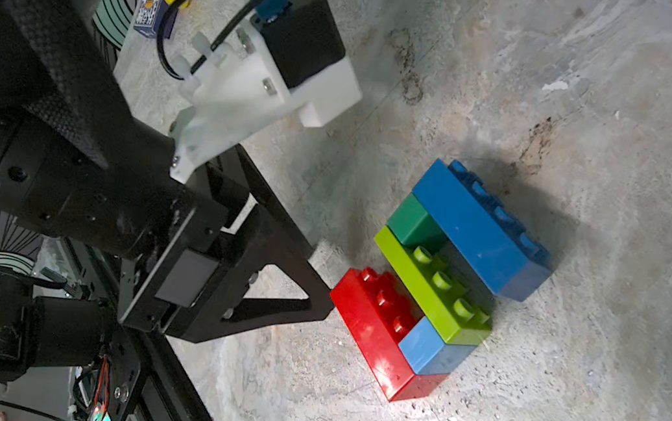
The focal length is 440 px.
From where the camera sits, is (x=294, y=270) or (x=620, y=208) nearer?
(x=620, y=208)

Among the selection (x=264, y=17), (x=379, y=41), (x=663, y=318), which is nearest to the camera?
(x=663, y=318)

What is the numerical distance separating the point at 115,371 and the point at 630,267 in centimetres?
42.5

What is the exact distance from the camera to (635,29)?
178 millimetres

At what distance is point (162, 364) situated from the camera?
0.376 m

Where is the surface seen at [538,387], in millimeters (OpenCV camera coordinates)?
(85, 69, 172)

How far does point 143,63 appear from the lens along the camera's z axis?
561 mm

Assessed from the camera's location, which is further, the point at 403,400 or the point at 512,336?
the point at 403,400

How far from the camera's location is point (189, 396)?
1.158ft

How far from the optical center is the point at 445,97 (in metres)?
0.233

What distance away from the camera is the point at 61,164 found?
0.184 metres

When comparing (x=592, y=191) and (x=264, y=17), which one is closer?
(x=592, y=191)

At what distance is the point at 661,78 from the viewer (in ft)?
0.551

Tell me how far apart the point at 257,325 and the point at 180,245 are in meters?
0.065

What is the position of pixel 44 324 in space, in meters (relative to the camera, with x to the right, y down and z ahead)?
(-0.265, 0.099, 0.410)

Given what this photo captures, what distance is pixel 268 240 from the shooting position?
0.675 feet

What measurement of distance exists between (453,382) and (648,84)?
141mm

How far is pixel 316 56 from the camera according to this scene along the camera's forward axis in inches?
8.01

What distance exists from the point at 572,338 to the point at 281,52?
164mm

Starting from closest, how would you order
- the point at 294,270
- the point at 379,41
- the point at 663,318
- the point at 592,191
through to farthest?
the point at 663,318 → the point at 592,191 → the point at 294,270 → the point at 379,41

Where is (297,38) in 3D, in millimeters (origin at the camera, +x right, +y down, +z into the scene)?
(-15, -68, 198)

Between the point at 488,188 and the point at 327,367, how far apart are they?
0.427 feet

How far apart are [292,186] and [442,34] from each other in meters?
0.126
